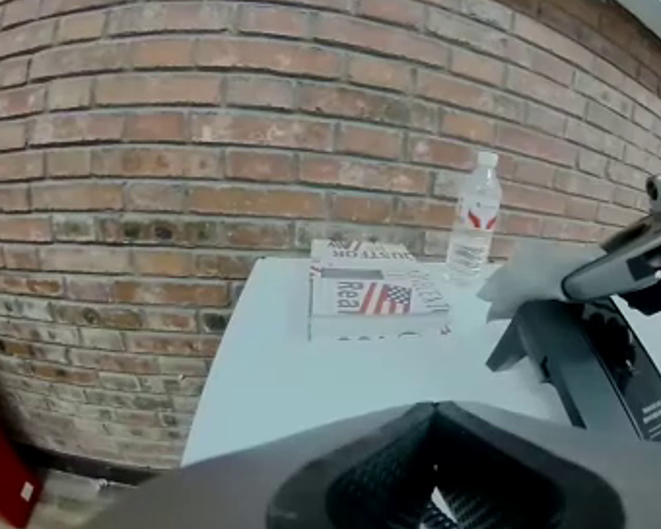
Compute the depth of the spot at pixel column 630, row 47 in camera coordinates.
A. 1.07 metres
B. 0.37 metres
C. 0.75 metres
D. 0.53 metres
B
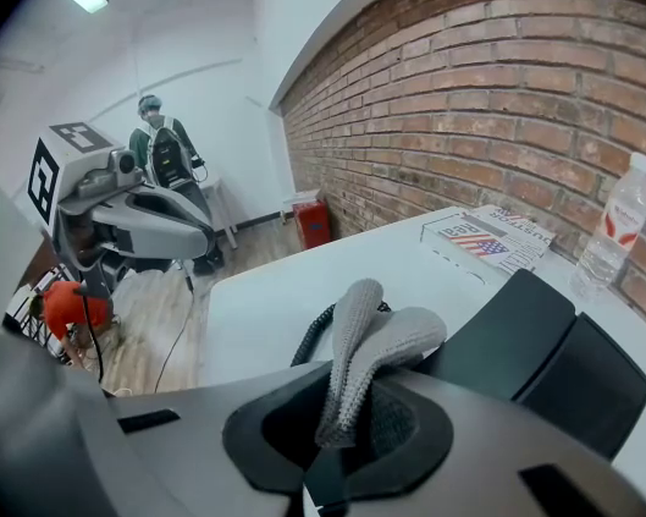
Compute the depth of the spot at pixel column 504, row 234 in camera coordinates.
A. 0.23 metres
B. 0.15 metres
A
